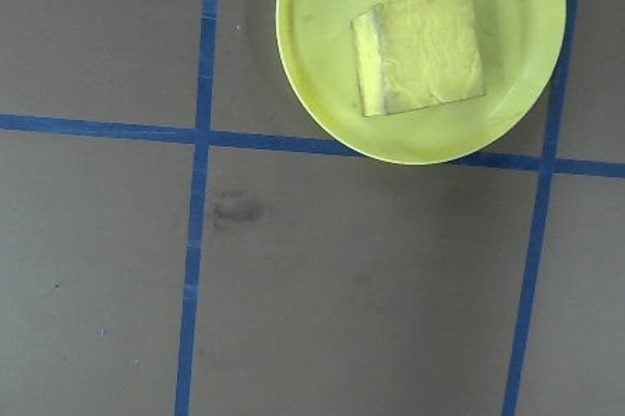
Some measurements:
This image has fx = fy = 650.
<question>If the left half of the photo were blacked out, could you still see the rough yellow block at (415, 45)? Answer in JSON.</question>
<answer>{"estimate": "yes"}</answer>
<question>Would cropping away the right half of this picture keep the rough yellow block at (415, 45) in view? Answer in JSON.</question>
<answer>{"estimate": "no"}</answer>
